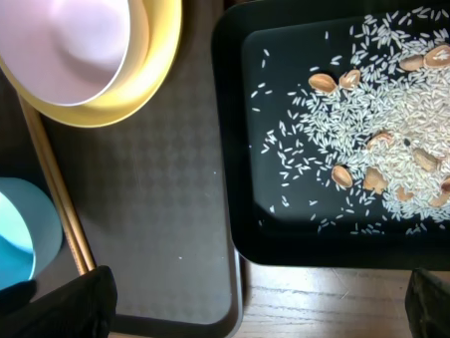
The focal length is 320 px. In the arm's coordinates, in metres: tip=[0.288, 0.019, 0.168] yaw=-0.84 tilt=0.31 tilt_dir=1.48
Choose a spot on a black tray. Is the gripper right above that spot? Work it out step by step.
Black tray: at (278, 25)
Where the gripper would land: (303, 177)
Gap right in the image ≈ -0.022 m
Gap up in the image ≈ 0.116 m
Image right, in the arm's axes = (cos(yaw), sin(yaw)) = (cos(-0.84), sin(-0.84)) = (0.667, -0.745)
Image up, in the arm's axes = (-sin(yaw), cos(yaw)) = (0.745, 0.667)
Move = gap right × image right + gap up × image up = -0.022 × (0.667, -0.745) + 0.116 × (0.745, 0.667) = (0.072, 0.094) m
Goal = tip + move = (0.288, 0.019) + (0.072, 0.094) = (0.360, 0.113) m
Distance to move = √(0.072² + 0.094²) = 0.118 m
Lined up (within 0.02 m)? 0.118 ≥ 0.02, so no
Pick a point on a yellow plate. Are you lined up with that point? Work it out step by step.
Yellow plate: at (111, 109)
Where the gripper would land: (303, 177)
Gap right in the image ≈ -0.164 m
Gap up in the image ≈ 0.055 m
Image right, in the arm's axes = (cos(yaw), sin(yaw)) = (cos(-0.84), sin(-0.84)) = (0.667, -0.745)
Image up, in the arm's axes = (-sin(yaw), cos(yaw)) = (0.745, 0.667)
Move = gap right × image right + gap up × image up = -0.164 × (0.667, -0.745) + 0.055 × (0.745, 0.667) = (-0.068, 0.159) m
Goal = tip + move = (0.288, 0.019) + (-0.068, 0.159) = (0.220, 0.178) m
Distance to move = √((-0.068)² + 0.159²) = 0.173 m
Lined up (within 0.02 m)? 0.173 ≥ 0.02, so no
